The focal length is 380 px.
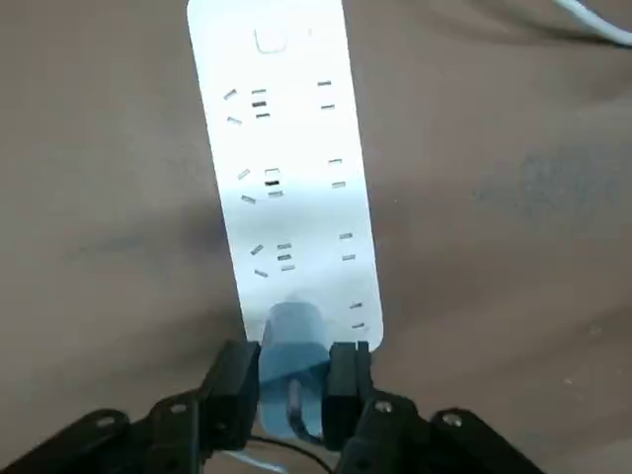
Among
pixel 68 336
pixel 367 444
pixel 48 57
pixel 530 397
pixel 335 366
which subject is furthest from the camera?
pixel 530 397

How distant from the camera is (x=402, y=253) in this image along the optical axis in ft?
0.81

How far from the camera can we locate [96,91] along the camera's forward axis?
0.679ft

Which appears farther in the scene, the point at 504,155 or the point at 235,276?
the point at 504,155

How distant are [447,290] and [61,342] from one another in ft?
0.79

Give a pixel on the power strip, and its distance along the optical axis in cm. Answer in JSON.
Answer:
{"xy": [287, 167], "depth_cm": 20.9}

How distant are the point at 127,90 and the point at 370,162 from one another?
0.471 ft

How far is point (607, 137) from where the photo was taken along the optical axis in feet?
0.83

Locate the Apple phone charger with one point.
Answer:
(293, 341)

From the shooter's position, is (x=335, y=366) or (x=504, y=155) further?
(x=504, y=155)

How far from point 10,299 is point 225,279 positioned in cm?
12.2

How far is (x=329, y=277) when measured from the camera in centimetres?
21.9

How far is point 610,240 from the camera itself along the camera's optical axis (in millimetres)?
266

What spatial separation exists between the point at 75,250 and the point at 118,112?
0.08m

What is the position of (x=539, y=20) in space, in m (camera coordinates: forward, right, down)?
(0.235, 0.137, -0.137)

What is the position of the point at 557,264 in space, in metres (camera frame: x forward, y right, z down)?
(0.263, 0.165, 0.016)

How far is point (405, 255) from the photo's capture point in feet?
0.81

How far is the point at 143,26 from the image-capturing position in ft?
0.67

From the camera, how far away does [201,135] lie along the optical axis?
218mm
